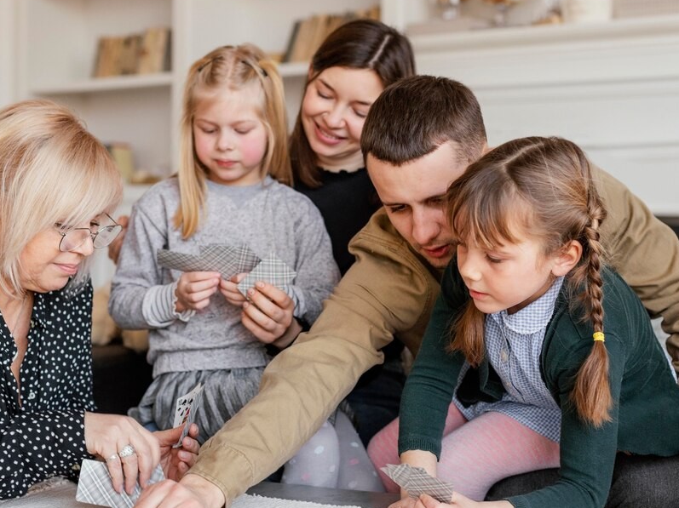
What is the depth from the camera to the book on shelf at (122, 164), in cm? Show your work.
Edges: (110, 142), (131, 181)
True size across the line of sight ≈ 22.1 cm
Size in pixels = √((131 − 110)² + (181 − 142)²) = 44 px
Focal length ≈ 900 px
Distance = focal length × true size ÷ size in pixels = 900 × 22.1 ÷ 44 = 452.0 cm
